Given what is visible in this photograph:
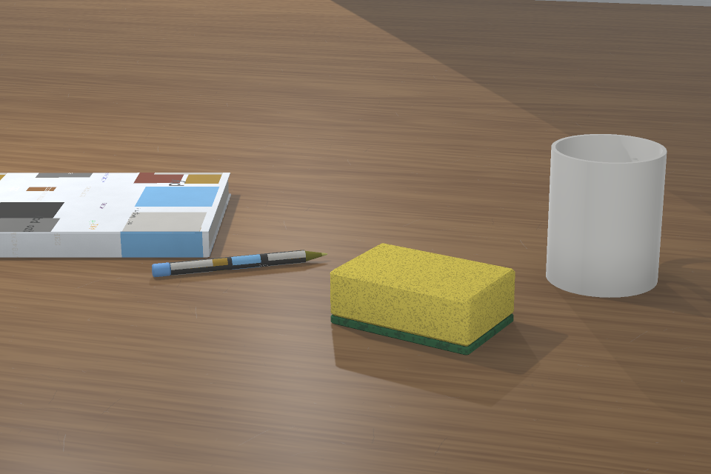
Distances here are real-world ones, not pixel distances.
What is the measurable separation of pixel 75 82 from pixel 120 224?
0.665 m

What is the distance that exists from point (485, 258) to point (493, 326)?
15.6cm

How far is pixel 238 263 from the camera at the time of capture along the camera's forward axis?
1048mm

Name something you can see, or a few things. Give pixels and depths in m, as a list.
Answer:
- pen (233, 263): 1.047 m
- mug (605, 214): 0.971 m

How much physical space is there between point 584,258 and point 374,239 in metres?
0.203

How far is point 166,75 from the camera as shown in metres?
1.744

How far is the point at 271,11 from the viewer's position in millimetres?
2221

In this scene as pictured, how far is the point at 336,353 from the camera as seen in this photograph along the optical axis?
898mm

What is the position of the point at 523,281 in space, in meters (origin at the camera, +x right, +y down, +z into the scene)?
(0.129, 0.034, 1.025)

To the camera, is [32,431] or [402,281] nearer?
[32,431]

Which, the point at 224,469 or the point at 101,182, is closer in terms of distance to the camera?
the point at 224,469

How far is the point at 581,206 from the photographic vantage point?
0.977 meters

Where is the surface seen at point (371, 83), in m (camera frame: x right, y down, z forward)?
(0.020, -0.194, 1.693)

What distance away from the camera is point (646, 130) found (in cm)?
145.8

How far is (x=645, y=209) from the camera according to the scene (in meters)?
0.976

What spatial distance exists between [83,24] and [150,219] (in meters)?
1.088

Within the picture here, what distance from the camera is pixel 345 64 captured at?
1809mm
